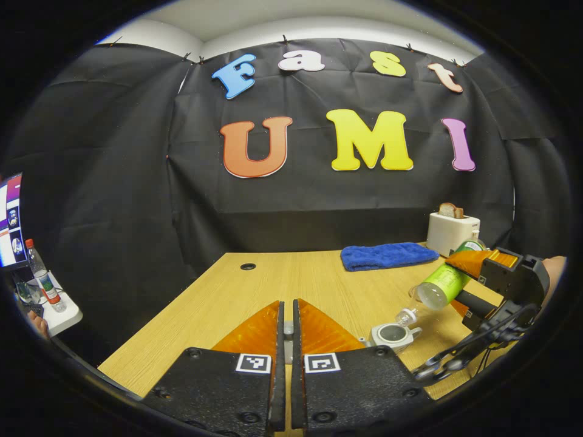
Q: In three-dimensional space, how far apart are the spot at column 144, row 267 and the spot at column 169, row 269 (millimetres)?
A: 123 mm
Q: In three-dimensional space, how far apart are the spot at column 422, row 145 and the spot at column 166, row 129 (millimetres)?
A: 1130 mm
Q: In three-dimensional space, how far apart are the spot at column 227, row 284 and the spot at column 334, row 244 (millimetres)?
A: 420 mm
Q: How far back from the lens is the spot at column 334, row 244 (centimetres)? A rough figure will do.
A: 72 cm
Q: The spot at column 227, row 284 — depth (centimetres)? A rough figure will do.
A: 49 cm
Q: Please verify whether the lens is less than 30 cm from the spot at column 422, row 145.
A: No
